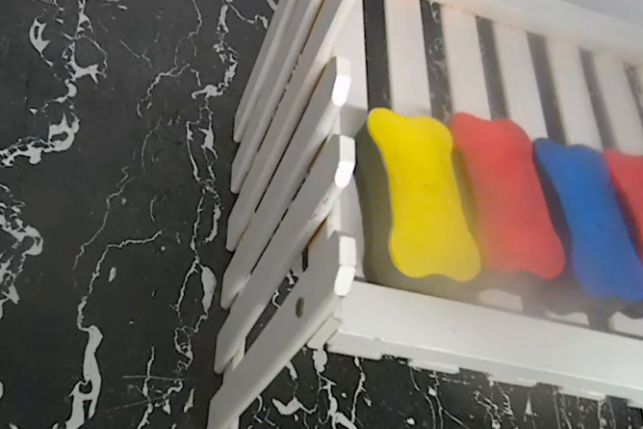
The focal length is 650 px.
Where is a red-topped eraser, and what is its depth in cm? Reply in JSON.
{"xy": [522, 245], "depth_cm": 24.3}
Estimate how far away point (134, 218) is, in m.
0.38
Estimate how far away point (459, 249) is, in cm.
23.5
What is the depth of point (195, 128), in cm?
42.4
